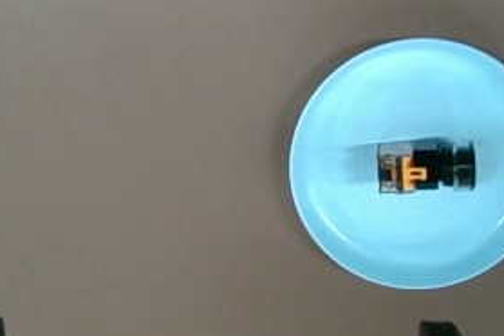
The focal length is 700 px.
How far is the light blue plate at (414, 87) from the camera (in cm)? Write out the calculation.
Physical span ≈ 18.6 cm
Edge pixels: (420, 38), (420, 288)
Span in pixels = 288 − 38 = 250 px
Distance = focal length × physical span ÷ span in pixels = 700 × 18.6 ÷ 250 = 52.1 cm
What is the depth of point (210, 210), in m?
0.537
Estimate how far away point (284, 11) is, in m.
0.510
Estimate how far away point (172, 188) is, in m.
0.536
